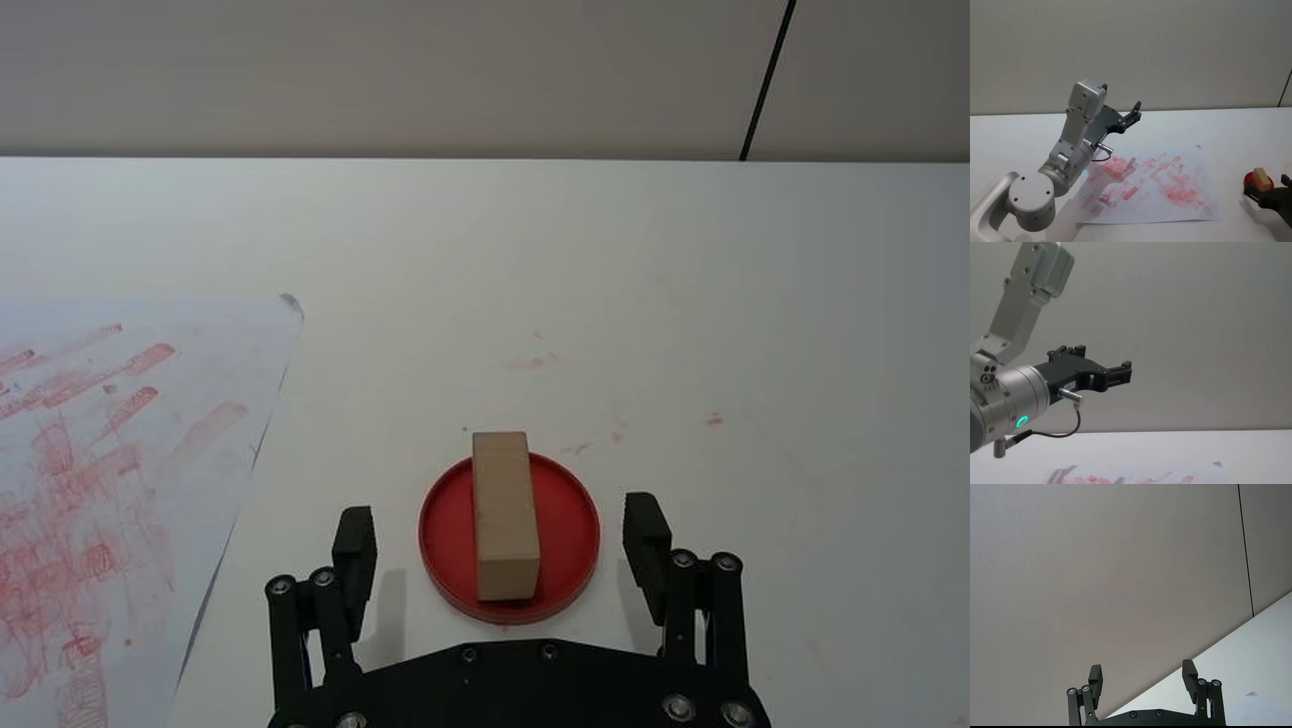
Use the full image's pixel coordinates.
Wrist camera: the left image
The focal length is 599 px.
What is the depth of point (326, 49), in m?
0.35
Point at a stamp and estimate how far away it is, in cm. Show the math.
Position in the image: (507, 513)
Endpoints: (502, 433), (510, 601)
Size in pixels = √((510 - 502)² + (601 - 433)²) = 168 px
True size ≈ 5.5 cm
Depth = focal length · true size / size in pixels = 599 · 5.5 / 168 = 19.6 cm
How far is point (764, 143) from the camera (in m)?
0.38
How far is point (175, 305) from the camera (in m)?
0.31
